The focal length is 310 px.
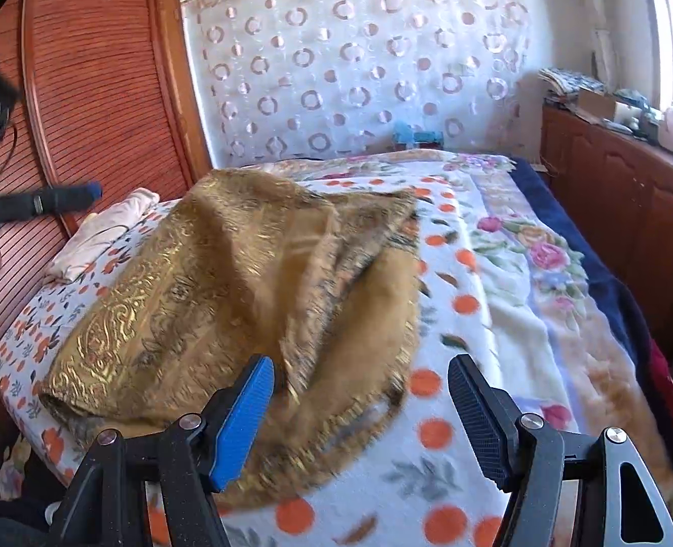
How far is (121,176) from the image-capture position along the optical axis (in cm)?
98.0

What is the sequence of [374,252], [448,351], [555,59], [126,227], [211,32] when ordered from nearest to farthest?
[448,351], [374,252], [126,227], [555,59], [211,32]

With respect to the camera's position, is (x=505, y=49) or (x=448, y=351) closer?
(x=448, y=351)

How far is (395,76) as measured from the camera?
1.723m

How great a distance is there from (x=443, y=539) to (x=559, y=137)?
2047mm

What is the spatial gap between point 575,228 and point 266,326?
0.957 m

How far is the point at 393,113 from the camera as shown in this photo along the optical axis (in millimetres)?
1879

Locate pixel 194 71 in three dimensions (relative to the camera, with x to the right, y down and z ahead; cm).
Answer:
(-113.0, -154.3, 187.2)

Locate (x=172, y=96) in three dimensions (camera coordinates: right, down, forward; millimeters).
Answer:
(-801, -838, 1170)

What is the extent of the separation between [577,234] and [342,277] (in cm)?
86.1

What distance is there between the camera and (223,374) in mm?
200

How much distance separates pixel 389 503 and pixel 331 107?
7.193 ft

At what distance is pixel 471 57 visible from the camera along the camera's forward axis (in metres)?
1.489

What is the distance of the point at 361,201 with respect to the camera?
1.117 feet

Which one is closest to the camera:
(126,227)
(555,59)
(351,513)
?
(351,513)

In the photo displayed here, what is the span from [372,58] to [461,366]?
212.6cm

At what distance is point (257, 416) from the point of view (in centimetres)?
9.6

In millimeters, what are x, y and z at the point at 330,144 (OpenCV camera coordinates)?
(-57, -909, 2095)

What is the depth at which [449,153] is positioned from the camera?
1.334 meters

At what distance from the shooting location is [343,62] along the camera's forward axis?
1718 mm

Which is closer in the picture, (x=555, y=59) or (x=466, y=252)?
(x=466, y=252)

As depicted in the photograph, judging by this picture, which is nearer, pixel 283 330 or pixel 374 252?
pixel 283 330

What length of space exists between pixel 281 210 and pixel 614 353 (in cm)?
62.4
